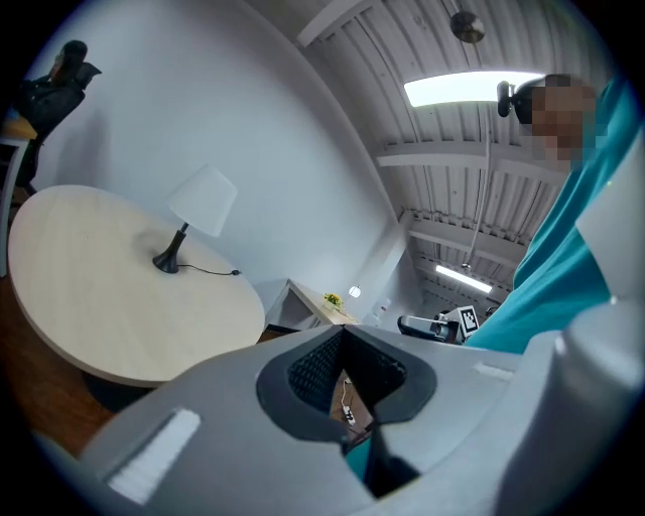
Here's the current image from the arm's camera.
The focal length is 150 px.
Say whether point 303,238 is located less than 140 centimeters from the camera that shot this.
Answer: Nope
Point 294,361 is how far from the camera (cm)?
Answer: Its depth is about 6.2 centimeters.
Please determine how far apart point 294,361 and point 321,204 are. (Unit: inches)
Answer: Around 76.3 inches.
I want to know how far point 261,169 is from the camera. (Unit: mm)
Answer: It's roughly 1365 millimeters from the lens.
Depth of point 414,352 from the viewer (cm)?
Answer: 6.3 centimeters, roughly.
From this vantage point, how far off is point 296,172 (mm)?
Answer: Depth: 1587 millimeters.
